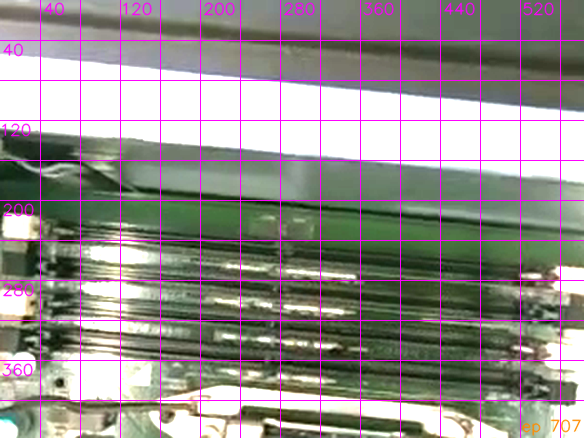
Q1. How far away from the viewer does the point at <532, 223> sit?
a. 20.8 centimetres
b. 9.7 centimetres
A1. a.

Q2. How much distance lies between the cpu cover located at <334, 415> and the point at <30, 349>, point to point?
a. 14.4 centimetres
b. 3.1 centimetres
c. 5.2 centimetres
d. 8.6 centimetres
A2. d.

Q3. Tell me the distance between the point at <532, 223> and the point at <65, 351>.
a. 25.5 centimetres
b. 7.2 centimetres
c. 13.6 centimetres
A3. c.

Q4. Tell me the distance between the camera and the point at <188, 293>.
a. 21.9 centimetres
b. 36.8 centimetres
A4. a.

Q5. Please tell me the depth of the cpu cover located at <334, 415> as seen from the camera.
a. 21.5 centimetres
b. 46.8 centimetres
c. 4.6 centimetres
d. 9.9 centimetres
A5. a.

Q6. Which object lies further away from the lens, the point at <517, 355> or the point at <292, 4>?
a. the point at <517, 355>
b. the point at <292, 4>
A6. a.

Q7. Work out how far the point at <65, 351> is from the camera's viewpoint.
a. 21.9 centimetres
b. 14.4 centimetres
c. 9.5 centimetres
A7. a.

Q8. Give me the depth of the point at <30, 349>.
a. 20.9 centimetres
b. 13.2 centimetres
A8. a.

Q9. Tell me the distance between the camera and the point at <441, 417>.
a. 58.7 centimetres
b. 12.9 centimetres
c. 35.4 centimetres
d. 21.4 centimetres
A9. d.

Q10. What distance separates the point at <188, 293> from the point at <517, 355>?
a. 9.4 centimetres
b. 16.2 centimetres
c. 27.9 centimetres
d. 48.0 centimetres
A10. a.

